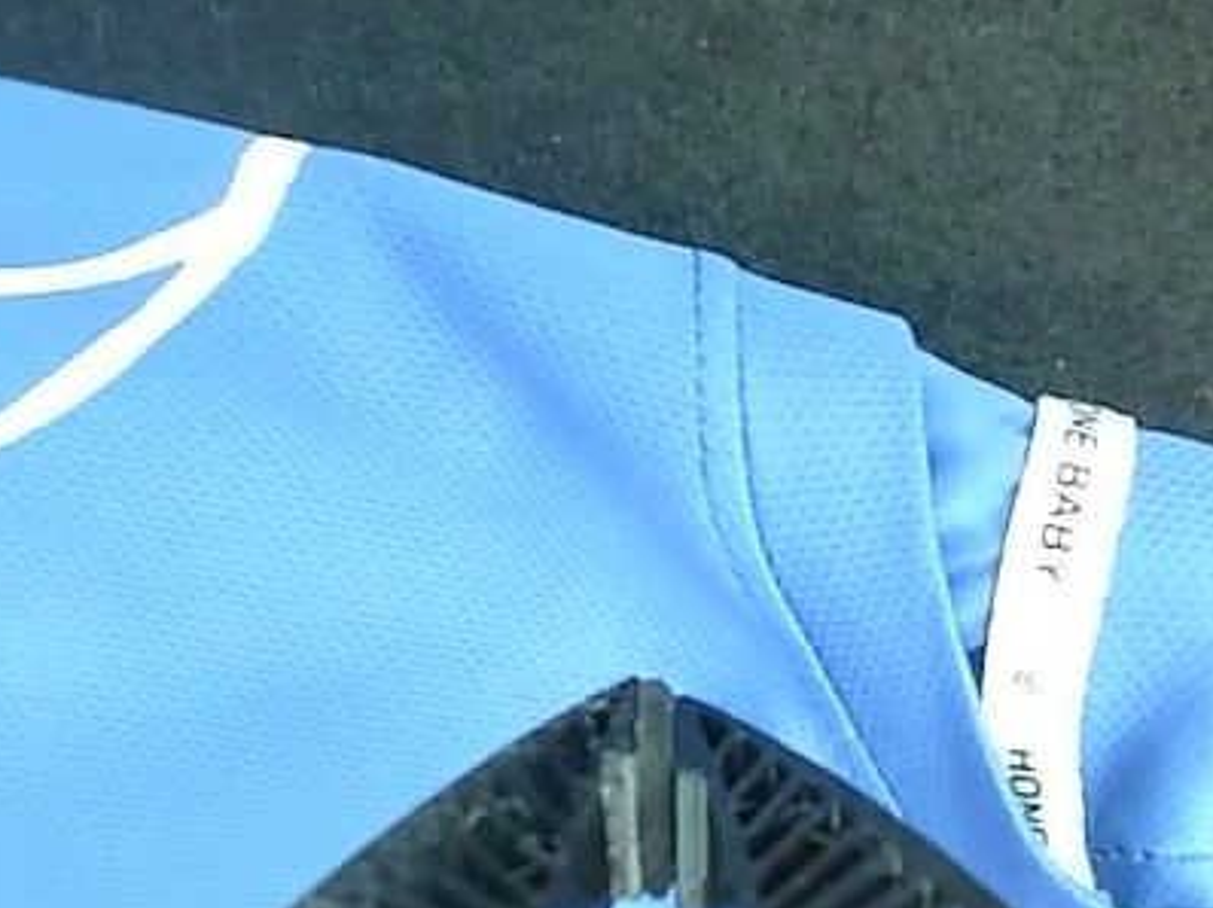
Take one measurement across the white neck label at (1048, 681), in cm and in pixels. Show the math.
Physical size ≈ 4.7 cm
Opposite edges: (1033, 840), (1075, 400)
Apparent size = √((1075 − 1033)² + (840 − 400)²) = 442 px
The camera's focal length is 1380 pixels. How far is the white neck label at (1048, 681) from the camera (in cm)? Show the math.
Distance = focal length × physical size ÷ apparent size = 1380 × 4.7 ÷ 442 = 14.7 cm
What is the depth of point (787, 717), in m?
0.152
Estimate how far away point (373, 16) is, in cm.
15.9
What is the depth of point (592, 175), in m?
0.163
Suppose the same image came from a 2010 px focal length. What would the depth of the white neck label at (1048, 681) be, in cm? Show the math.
Distance = focal length × physical size ÷ apparent size = 2010 × 4.7 ÷ 442 = 21.4 cm
